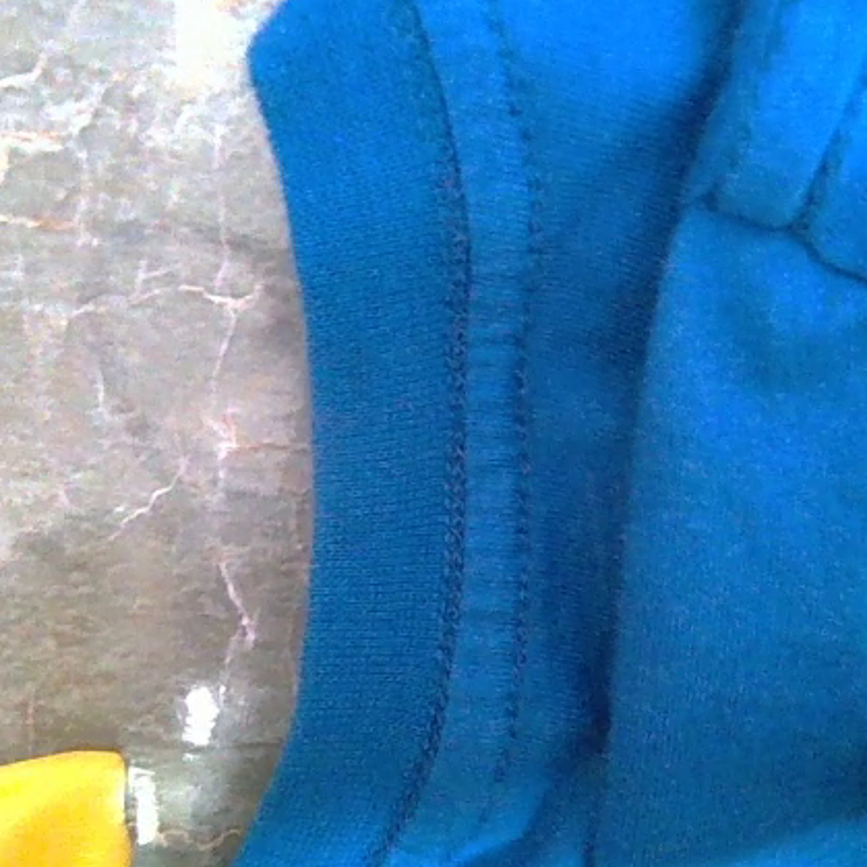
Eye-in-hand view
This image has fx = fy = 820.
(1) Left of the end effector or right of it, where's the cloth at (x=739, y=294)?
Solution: Right, no doubt.
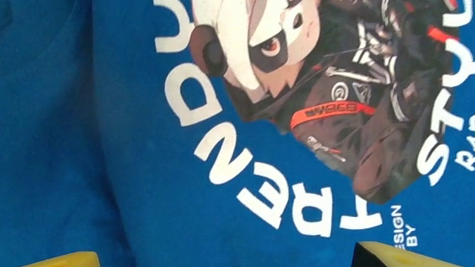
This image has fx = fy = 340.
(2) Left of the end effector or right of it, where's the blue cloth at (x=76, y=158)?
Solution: Left, no doubt.
